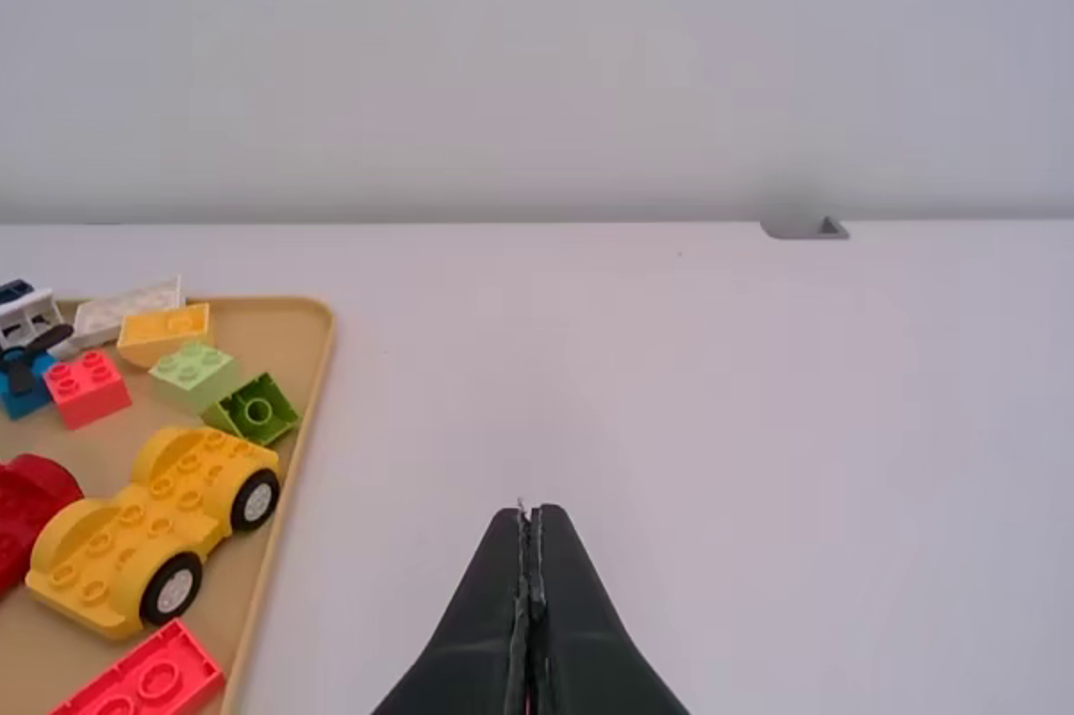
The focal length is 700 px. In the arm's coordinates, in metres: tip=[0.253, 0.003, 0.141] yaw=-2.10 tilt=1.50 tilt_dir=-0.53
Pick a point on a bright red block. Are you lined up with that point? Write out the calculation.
Bright red block: pixel (152, 678)
Where the gripper would land, going straight down: below the image
Gap right in the image: about -0.132 m
Gap up in the image: about 0.081 m
Image right, in the arm's axes = (cos(yaw), sin(yaw)) = (cos(-2.10), sin(-2.10)) = (-0.505, -0.863)
Image up, in the arm's axes = (-sin(yaw), cos(yaw)) = (0.863, -0.505)
Move = gap right * image right + gap up * image up = -0.132 * (-0.505, -0.863) + 0.081 * (0.863, -0.505) = (0.137, 0.073) m
New position = tip + move = (0.253, 0.003) + (0.137, 0.073) = (0.390, 0.076) m
Length of the move = sqrt(0.137^2 + 0.073^2) = 0.155 m
Lined up (within 0.02 m)? 0.155 >= 0.02, so no
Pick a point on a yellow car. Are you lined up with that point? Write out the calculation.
Yellow car: pixel (113, 557)
Where the gripper would land, going straight down: below the image
Gap right in the image: about -0.161 m
Gap up in the image: about 0.121 m
Image right, in the arm's axes = (cos(yaw), sin(yaw)) = (cos(-2.10), sin(-2.10)) = (-0.505, -0.863)
Image up, in the arm's axes = (-sin(yaw), cos(yaw)) = (0.863, -0.505)
Move = gap right * image right + gap up * image up = -0.161 * (-0.505, -0.863) + 0.121 * (0.863, -0.505) = (0.186, 0.078) m
New position = tip + move = (0.253, 0.003) + (0.186, 0.078) = (0.439, 0.081) m
Length of the move = sqrt(0.186^2 + 0.078^2) = 0.202 m
Lined up (within 0.02 m)? 0.202 >= 0.02, so no
